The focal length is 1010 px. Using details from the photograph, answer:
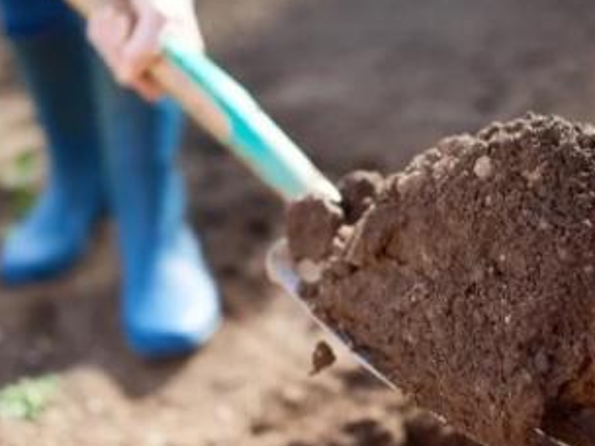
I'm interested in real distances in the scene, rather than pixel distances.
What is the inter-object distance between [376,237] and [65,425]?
0.94 m

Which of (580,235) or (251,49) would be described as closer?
(580,235)

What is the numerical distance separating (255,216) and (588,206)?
1.53 metres

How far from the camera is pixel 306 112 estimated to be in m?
3.16

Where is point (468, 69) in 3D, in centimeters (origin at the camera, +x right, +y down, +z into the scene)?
(55, -49, 325)

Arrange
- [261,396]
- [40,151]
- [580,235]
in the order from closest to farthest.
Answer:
[580,235] → [261,396] → [40,151]

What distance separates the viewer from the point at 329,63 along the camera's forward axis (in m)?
3.46

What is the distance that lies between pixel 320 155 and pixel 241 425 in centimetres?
103

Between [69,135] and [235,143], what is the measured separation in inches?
44.8

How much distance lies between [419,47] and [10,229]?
1473 mm

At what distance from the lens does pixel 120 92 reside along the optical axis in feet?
7.69

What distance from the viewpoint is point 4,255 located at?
270 cm

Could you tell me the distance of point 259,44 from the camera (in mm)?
3680

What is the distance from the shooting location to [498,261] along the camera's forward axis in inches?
56.0

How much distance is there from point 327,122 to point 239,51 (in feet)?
2.30

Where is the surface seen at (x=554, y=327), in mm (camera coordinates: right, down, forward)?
(350, 142, 1367)

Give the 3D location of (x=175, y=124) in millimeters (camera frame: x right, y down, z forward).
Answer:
(-299, -242, 2496)

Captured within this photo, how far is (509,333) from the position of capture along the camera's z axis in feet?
4.57

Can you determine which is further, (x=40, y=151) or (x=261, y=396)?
(x=40, y=151)

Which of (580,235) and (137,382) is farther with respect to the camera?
(137,382)

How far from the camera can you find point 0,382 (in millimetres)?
2322

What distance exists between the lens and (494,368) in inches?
55.0

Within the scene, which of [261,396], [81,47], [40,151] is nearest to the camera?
[261,396]
